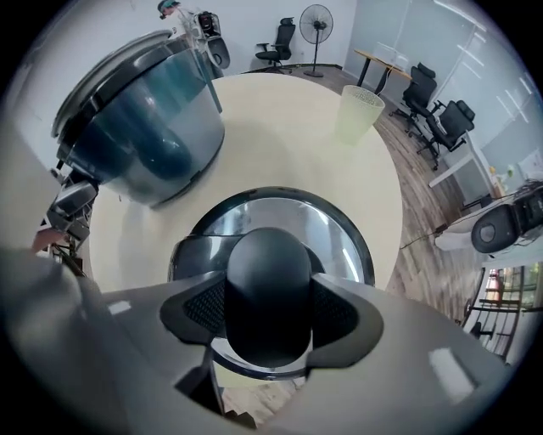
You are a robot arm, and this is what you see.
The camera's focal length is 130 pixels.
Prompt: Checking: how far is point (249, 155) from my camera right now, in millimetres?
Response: 220mm

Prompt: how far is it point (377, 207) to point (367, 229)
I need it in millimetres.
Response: 47mm

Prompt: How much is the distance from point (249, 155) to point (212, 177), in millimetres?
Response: 76mm

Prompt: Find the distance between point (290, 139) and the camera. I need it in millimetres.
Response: 228mm

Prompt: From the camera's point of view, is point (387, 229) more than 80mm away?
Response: yes

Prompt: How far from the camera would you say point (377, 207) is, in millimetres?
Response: 180mm

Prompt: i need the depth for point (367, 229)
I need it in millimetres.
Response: 172mm

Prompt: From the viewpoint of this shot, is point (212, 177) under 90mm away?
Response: no

